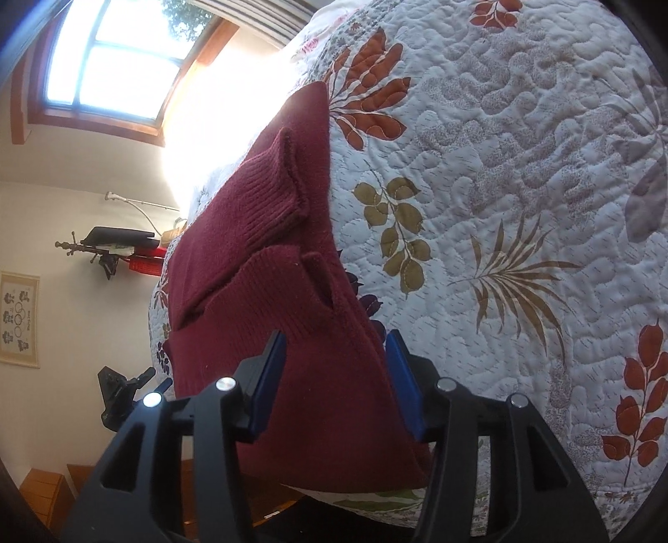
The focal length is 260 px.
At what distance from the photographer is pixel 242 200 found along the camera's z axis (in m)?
0.213

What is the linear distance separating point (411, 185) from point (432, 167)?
0.081ft

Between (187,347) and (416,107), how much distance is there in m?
0.381

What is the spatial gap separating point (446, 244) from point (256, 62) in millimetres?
1873

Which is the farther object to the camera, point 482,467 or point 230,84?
point 230,84

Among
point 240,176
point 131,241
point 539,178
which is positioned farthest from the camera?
point 131,241

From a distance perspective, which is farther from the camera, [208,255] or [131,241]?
[131,241]

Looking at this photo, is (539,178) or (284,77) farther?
(284,77)

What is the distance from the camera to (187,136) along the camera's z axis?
5.583ft

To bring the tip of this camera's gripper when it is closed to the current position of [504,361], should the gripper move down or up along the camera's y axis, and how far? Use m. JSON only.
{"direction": "down", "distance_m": 0.030}

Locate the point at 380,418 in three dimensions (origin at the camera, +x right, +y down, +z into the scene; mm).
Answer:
(31, 99, 154)

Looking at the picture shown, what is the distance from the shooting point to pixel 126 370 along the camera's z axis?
1.728 meters

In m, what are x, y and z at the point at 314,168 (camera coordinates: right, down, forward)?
(-0.015, -0.076, 0.175)

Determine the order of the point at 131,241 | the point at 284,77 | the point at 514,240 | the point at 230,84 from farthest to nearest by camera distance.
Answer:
the point at 131,241
the point at 230,84
the point at 284,77
the point at 514,240

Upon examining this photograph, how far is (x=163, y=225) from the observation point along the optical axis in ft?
8.110

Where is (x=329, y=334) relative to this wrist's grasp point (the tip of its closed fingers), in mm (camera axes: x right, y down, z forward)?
(-6, 6, 45)

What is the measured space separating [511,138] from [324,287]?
179 millimetres

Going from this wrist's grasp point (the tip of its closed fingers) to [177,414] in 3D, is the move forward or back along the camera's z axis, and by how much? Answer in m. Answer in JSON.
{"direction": "back", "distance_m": 0.065}

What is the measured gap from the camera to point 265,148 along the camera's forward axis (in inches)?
8.15

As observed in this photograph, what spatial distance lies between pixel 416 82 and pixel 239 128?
1.061 m

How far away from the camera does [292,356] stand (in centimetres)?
18.0

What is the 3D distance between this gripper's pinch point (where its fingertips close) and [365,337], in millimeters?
44

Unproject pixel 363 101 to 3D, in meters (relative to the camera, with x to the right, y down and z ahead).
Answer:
(0.026, -0.164, 0.204)

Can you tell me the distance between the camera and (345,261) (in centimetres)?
19.8

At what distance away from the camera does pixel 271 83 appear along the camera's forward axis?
80.1 centimetres

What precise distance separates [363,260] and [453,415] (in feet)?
0.479

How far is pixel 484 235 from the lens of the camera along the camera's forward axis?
171mm
